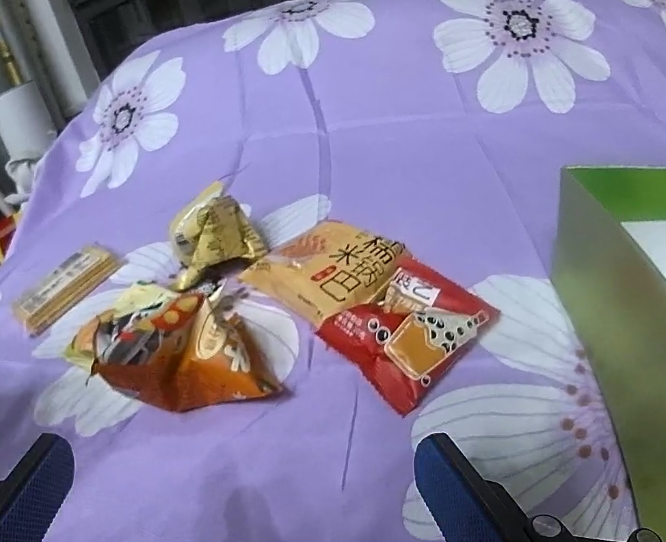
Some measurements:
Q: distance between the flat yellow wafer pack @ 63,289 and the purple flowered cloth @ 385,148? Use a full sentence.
Measured in 3D, the distance from the flat yellow wafer pack @ 63,289 to the purple flowered cloth @ 385,148 is 33.8 cm.
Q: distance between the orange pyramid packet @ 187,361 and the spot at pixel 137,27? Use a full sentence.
Measured in 3D, the distance from the orange pyramid packet @ 187,361 to the spot at pixel 137,27 is 133.8 cm.
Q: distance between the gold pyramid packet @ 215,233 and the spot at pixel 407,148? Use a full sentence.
Measured in 3D, the distance from the gold pyramid packet @ 215,233 to the spot at pixel 407,148 is 23.7 cm.
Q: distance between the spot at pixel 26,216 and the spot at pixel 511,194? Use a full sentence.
Measured in 3D, the distance from the spot at pixel 26,216 to the spot at pixel 511,194 is 64.5 cm.
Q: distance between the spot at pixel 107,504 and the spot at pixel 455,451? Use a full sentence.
Measured in 3D, the distance from the spot at pixel 107,504 to the spot at pixel 455,451 is 15.6 cm.
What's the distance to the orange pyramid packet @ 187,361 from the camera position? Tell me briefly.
The orange pyramid packet @ 187,361 sits 18.5 cm from the camera.
